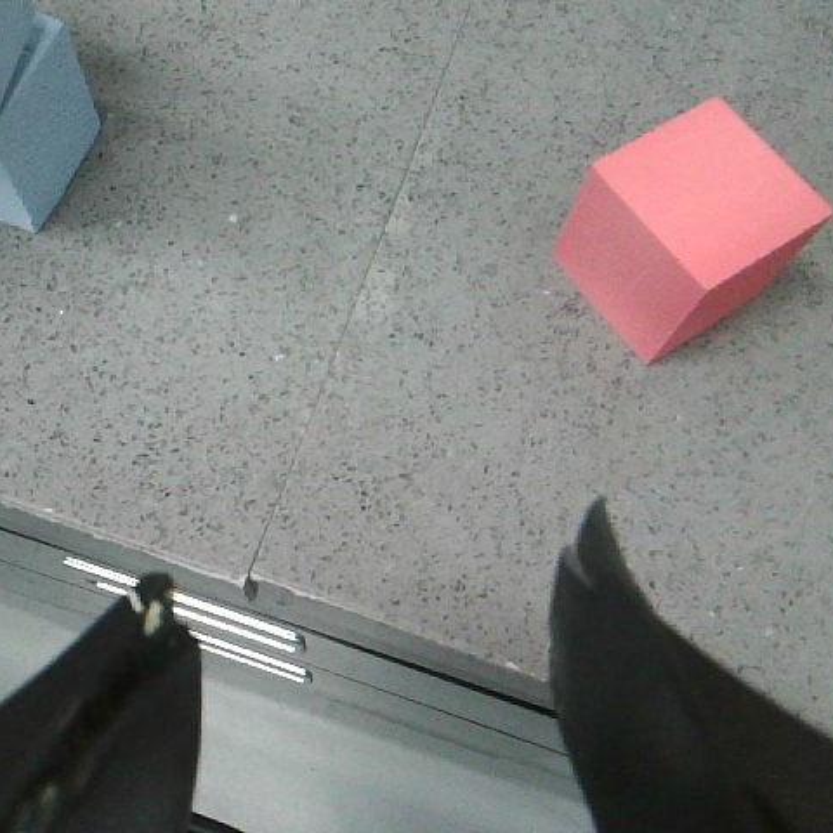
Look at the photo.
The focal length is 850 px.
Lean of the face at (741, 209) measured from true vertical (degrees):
90°
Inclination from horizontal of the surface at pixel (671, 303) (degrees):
89°
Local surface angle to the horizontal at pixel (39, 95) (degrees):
90°
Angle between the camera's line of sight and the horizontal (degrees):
68°
